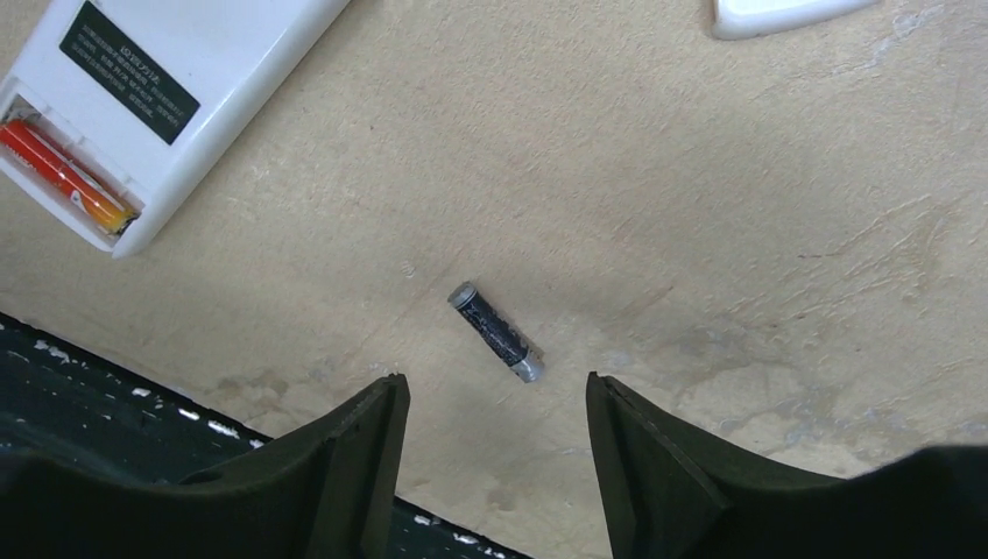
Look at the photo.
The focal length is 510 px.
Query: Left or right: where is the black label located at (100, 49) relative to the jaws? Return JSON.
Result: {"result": "left"}
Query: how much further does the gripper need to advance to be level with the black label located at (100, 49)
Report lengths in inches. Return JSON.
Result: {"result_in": 2.4}
